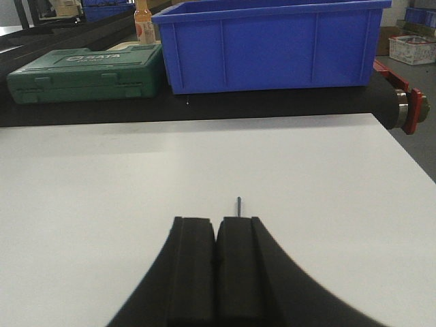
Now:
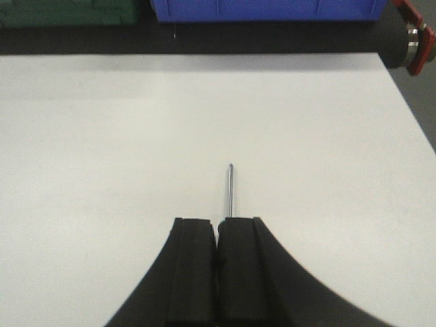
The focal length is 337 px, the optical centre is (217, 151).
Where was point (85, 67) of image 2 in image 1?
[107, 132]
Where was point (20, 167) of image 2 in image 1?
[40, 207]
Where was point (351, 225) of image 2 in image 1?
[361, 246]
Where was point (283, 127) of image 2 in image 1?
[287, 168]
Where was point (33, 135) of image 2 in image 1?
[55, 182]
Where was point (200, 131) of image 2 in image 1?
[210, 173]
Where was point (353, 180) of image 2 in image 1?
[359, 208]
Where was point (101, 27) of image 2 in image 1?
[123, 101]
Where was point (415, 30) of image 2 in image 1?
[403, 94]
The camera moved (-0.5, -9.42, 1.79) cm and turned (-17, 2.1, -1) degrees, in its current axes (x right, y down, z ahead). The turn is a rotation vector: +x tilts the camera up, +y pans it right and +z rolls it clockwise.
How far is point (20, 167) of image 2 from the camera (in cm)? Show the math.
In image 1: (40, 207)
Lens distortion: small
With the camera's turn undone = (40, 207) rotated by (17, -2.1, 1) degrees = (24, 103)
Disparity in y = 103 - 167 = -64 px
Pixels from centre = 103 - 151 = -48 px
Depth = (focal length * move down - pixels from centre * move ahead) / disparity = (337 * (-9.42) - (-48) * 1.79) / (-64) = (-3174.54 - (-85.92)) / (-64) = -3088.62 / (-64) = 48.3 cm
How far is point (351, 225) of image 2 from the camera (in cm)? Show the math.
In image 1: (361, 246)
Lens distortion: small
With the camera's turn undone = (361, 246) rotated by (17, -2.1, 1) degrees = (341, 145)
Disparity in y = 145 - 225 = -80 px
Pixels from centre = 145 - 151 = -6 px
Depth = (focal length * move down - pixels from centre * move ahead) / disparity = (337 * (-9.42) - (-6) * 1.79) / (-80) = (-3174.54 - (-10.74)) / (-80) = -3163.8 / (-80) = 39.5 cm
